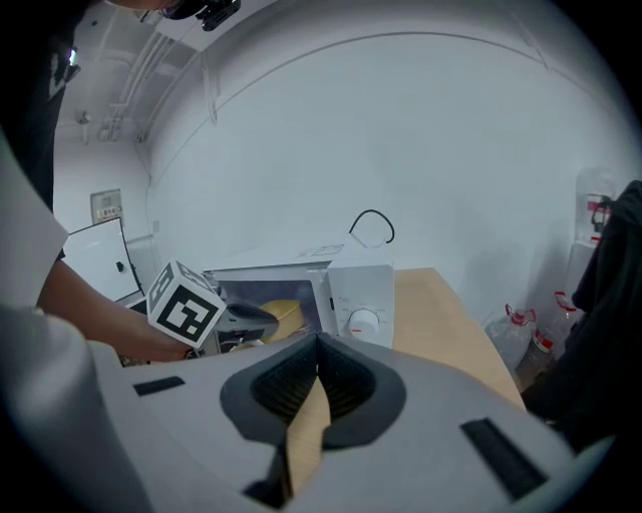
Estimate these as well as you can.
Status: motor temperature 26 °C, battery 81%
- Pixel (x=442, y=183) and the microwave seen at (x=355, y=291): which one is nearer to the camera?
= microwave seen at (x=355, y=291)
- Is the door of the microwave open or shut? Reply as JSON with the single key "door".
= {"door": "open"}
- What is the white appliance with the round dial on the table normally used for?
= It is normally used for heating food.
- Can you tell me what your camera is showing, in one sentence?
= My gripper is in front of a white microwave on a wooden table by a white wall, with a person's arm and a marker cube to the left and plastic bottles and dark cloth to the right.
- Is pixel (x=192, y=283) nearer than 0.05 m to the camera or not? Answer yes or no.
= No.
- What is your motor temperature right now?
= 26 °C
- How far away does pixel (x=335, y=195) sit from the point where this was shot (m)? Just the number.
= 0.698
